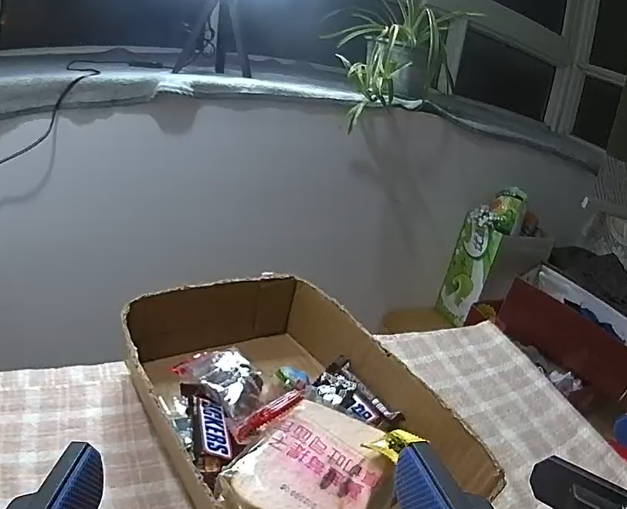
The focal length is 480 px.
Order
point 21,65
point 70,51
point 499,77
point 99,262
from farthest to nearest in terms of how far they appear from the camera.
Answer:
point 499,77 > point 70,51 > point 21,65 > point 99,262

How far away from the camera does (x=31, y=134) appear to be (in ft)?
1.885

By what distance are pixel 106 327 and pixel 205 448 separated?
0.564 m

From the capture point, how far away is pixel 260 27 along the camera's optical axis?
53.36 inches

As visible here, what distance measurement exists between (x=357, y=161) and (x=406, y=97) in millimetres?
150

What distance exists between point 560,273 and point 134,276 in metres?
0.857

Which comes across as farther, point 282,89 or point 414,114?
point 414,114

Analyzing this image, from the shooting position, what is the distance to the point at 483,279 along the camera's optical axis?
93.5 cm

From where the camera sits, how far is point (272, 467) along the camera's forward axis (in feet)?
0.794

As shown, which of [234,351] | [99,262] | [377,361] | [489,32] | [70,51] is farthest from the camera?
[489,32]

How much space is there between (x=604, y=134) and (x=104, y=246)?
2.145 metres

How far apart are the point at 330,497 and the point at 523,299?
2.350 feet

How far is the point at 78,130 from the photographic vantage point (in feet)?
1.984

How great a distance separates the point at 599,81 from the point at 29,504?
7.895 ft

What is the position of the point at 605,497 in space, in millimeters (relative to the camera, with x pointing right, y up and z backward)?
(110, -81, -131)

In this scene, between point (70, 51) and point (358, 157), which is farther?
point (70, 51)

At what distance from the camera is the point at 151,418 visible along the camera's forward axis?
0.976 ft

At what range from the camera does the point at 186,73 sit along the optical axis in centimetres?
68.9

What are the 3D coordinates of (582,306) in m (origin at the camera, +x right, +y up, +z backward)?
(0.577, -0.088, -0.892)

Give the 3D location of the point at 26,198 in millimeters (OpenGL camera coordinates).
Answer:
(-418, 96, -610)

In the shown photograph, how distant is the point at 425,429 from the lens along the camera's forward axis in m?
0.309

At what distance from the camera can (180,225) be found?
0.734 metres

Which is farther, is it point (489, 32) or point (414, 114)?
point (489, 32)
